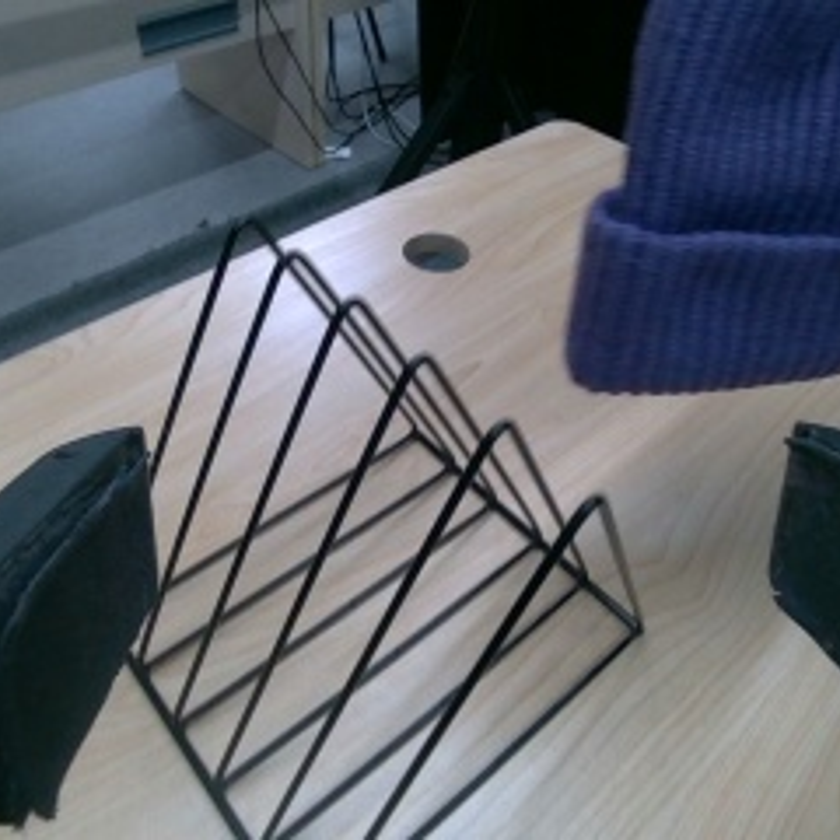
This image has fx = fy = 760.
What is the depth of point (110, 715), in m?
0.318
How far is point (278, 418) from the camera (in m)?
0.437
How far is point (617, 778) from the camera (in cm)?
30.7
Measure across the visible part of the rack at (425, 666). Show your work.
True size: about 23.8 cm
Edges: (159, 448), (517, 751)
Apparent size = sqrt((517 - 159)^2 + (751 - 448)^2) = 469 px
